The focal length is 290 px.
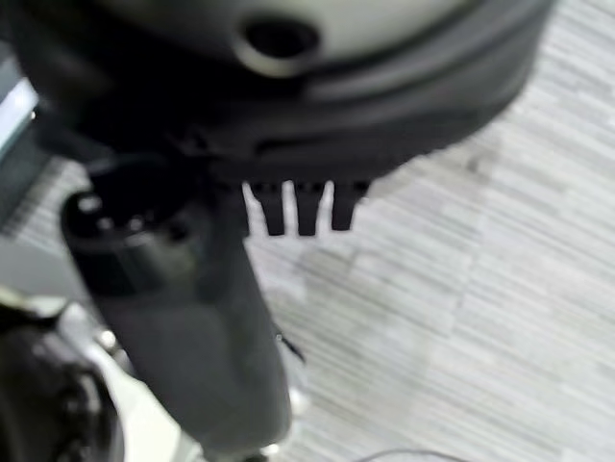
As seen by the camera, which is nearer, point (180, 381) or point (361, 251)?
point (180, 381)

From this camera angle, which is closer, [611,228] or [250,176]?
[250,176]

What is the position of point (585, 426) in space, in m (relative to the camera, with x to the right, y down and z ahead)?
(0.555, 0.371, 0.558)

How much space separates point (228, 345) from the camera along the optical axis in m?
0.07

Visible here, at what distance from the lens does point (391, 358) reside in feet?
1.90

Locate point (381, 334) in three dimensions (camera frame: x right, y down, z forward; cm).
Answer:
(15.1, 19.3, 59.0)

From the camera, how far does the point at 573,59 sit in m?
0.78

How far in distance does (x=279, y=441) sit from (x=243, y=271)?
0.07 m

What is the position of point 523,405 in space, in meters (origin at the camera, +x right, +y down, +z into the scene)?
(0.426, 0.326, 0.565)

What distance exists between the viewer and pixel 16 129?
0.50 meters

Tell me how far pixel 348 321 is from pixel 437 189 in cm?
37.0

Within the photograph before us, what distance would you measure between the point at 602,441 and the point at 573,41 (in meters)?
1.01

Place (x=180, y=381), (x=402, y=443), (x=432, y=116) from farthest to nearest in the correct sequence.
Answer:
(x=402, y=443) → (x=180, y=381) → (x=432, y=116)

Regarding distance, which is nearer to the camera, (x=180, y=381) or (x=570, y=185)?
(x=180, y=381)

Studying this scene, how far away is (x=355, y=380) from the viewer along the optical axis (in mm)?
569

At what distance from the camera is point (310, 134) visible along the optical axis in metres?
0.05

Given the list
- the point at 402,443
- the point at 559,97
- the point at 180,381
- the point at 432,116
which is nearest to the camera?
the point at 432,116

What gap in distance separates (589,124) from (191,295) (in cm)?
105.3

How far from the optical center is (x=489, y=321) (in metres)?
0.60

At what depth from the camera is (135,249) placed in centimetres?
5.4

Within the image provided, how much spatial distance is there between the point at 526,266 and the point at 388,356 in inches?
14.45

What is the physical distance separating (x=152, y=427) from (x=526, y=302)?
28.28 inches

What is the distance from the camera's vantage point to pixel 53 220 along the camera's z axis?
2.009 ft
